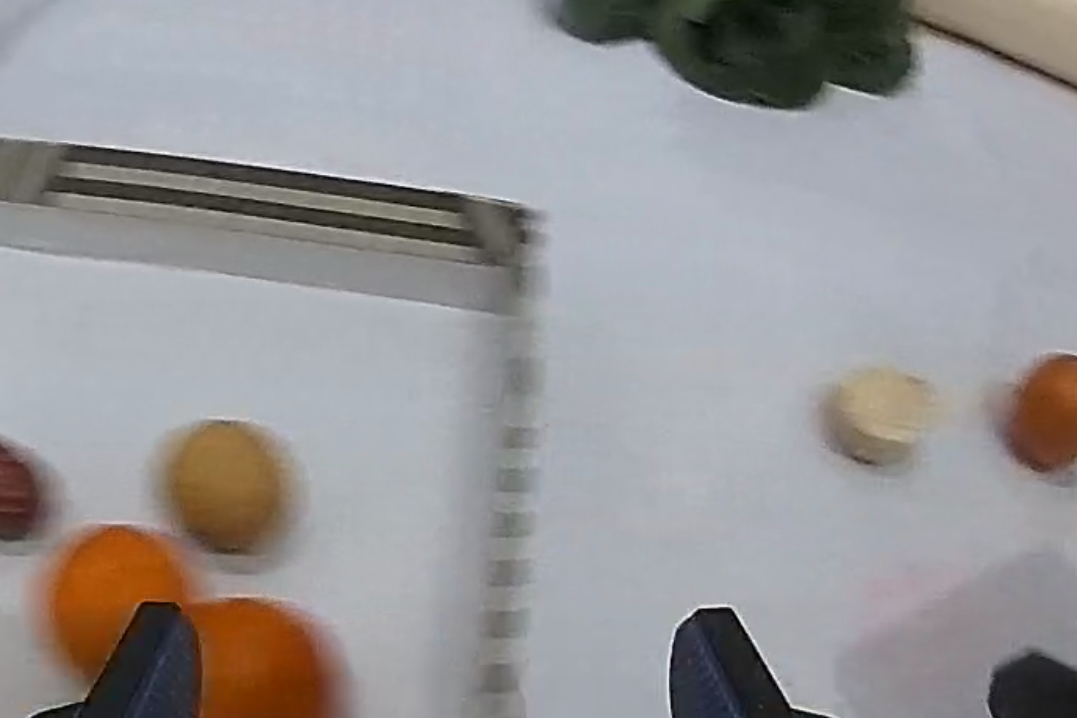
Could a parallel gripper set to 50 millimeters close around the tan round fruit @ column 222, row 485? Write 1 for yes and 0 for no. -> 1
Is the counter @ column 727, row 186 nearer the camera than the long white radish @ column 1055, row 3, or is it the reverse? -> The counter
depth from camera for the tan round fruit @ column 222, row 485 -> 185 millimeters
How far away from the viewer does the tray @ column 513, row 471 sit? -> 210 millimeters
